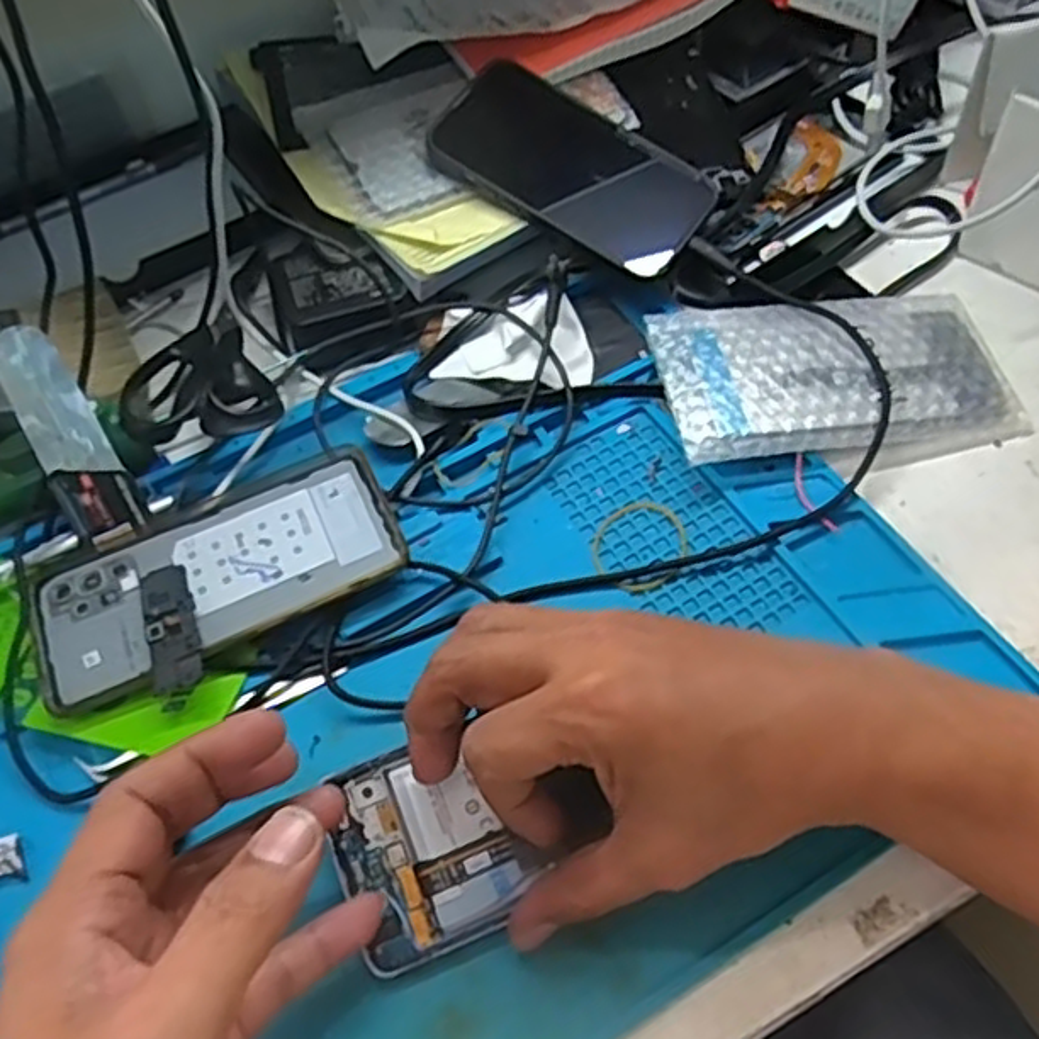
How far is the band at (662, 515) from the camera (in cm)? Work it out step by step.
Opposite edges: (668, 507), (618, 586)
Physical size across the line of sight ≈ 4.3 cm
Size in pixels = √((668 - 618)² + (586 - 507)²) = 93 px
Focal length ≈ 950 px
Depth = focal length · physical size / size in pixels = 950 · 4.3 / 93 = 43.9 cm
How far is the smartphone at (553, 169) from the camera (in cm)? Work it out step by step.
Opposite edges: (454, 103), (690, 242)
Physical size across the line of sight ≈ 14.7 cm
Size in pixels = √((690 - 454)² + (242 - 103)²) = 274 px
Depth = focal length · physical size / size in pixels = 950 · 14.7 / 274 = 51.0 cm
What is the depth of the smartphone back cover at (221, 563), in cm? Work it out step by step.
Opposite edges: (38, 654), (388, 500)
Physical size across the line of sight ≈ 17.0 cm
Size in pixels = √((388 - 38)² + (654 - 500)²) = 382 px
Depth = focal length · physical size / size in pixels = 950 · 17.0 / 382 = 42.3 cm
